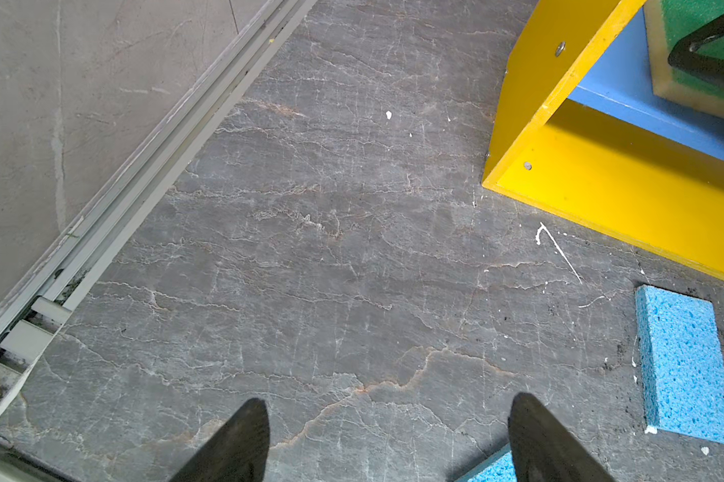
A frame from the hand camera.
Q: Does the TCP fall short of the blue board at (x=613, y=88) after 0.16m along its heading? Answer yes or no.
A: yes
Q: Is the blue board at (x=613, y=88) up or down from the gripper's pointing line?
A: up
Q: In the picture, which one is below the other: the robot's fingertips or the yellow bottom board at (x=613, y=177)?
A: the robot's fingertips
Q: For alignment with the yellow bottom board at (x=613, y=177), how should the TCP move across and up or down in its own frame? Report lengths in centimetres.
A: 25.9 to the right, 4.0 down
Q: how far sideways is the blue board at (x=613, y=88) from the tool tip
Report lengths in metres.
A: 0.162 to the right
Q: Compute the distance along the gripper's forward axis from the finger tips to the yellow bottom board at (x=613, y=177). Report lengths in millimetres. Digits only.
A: 307
